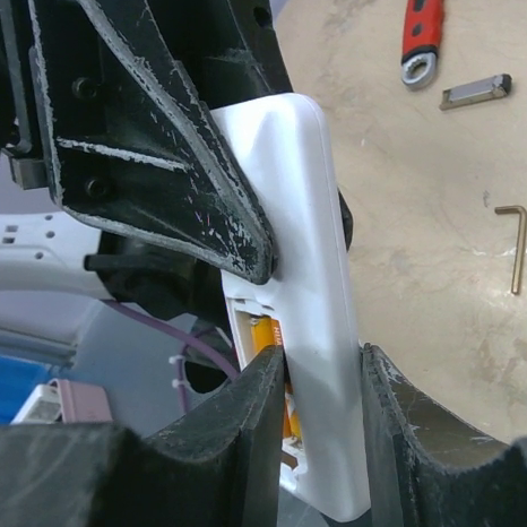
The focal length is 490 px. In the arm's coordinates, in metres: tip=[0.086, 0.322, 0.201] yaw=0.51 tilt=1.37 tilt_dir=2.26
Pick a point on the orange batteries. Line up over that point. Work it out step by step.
Orange batteries: pixel (266, 334)
Spot straight below the gripper: (325, 359)
Error right in the image ~ -0.011 m
Error up in the image ~ 0.006 m
Image right, in the arm's axes = (cos(yaw), sin(yaw)) = (cos(0.51), sin(0.51)) = (0.873, 0.488)
Image up, in the arm's axes = (-sin(yaw), cos(yaw)) = (-0.488, 0.873)
Move = error right * image right + error up * image up = -0.011 * (0.873, 0.488) + 0.006 * (-0.488, 0.873) = (-0.013, 0.000) m
Target = tip + move = (0.086, 0.322) + (-0.013, 0.000) = (0.073, 0.322) m
Length of the move = sqrt((-0.013)**2 + 0.000**2) = 0.013 m
Lined up before moving (within 0.02 m)? 0.013 < 0.02, so yes
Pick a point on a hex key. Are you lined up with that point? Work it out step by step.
Hex key: pixel (520, 250)
Spot straight below the gripper: (325, 359)
Error right in the image ~ 0.011 m
Error up in the image ~ 0.114 m
Image right, in the arm's axes = (cos(yaw), sin(yaw)) = (cos(0.51), sin(0.51)) = (0.873, 0.488)
Image up, in the arm's axes = (-sin(yaw), cos(yaw)) = (-0.488, 0.873)
Move = error right * image right + error up * image up = 0.011 * (0.873, 0.488) + 0.114 * (-0.488, 0.873) = (-0.046, 0.105) m
Target = tip + move = (0.086, 0.322) + (-0.046, 0.105) = (0.040, 0.427) m
Length of the move = sqrt((-0.046)**2 + 0.105**2) = 0.115 m
Lined up (within 0.02 m)? 0.115 >= 0.02, so no
